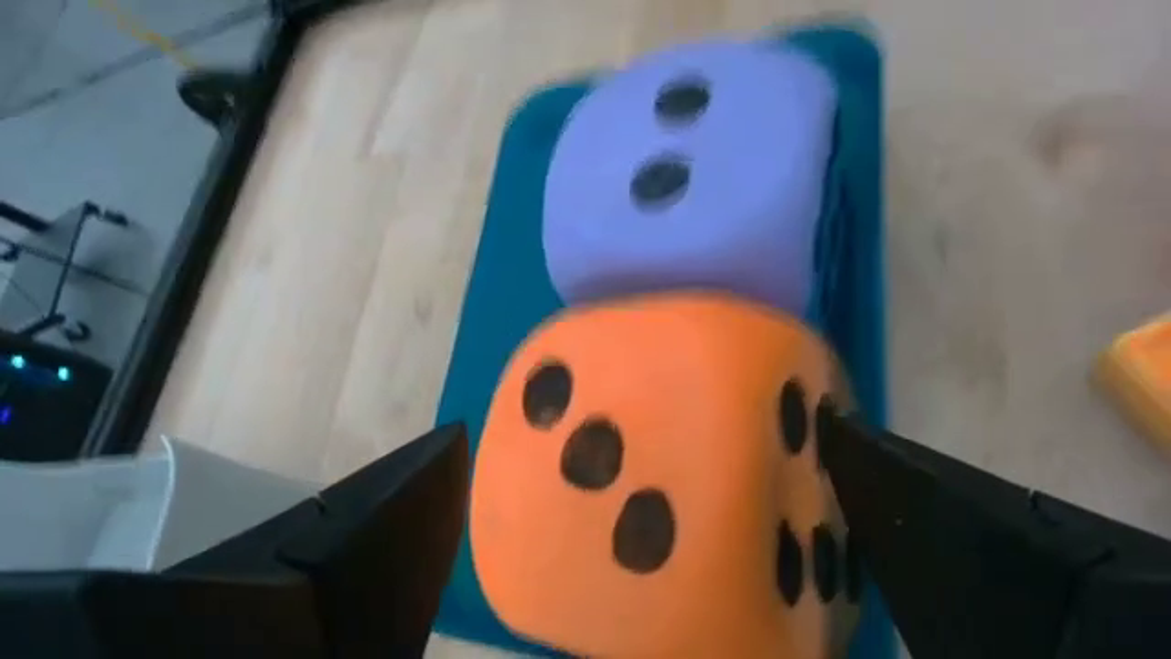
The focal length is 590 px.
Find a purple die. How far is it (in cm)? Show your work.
Location: (681, 174)
Opposite edges: (549, 167), (821, 180)
Size in the image = sqrt((821 - 549)^2 + (180 - 167)^2) = 272 px
Actual size ≈ 7.7 cm
Depth = focal length * actual size / size in the image = 590 * 7.7 / 272 = 16.7 cm
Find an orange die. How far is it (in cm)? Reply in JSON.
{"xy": [668, 465], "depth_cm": 12.2}
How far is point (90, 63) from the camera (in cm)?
356.2
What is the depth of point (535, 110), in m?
0.213
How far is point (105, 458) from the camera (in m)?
0.341
